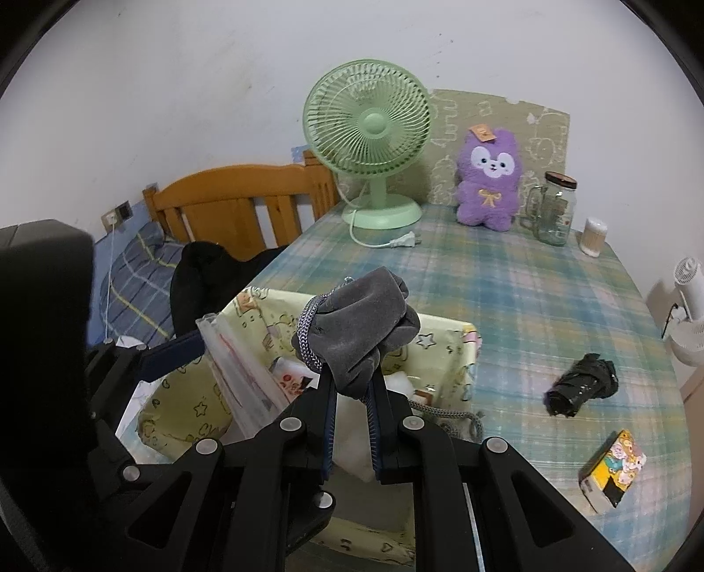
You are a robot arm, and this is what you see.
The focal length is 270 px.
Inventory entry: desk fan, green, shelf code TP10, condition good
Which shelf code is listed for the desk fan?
TP10
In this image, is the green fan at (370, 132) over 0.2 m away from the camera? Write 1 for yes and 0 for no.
1
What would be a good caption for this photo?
A robot gripper lifts a grey pouch above a patterned fabric bin on a table.
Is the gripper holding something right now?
Yes, it is
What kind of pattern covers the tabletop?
A plaid pattern
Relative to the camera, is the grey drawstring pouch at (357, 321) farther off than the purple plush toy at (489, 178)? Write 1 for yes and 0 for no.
0
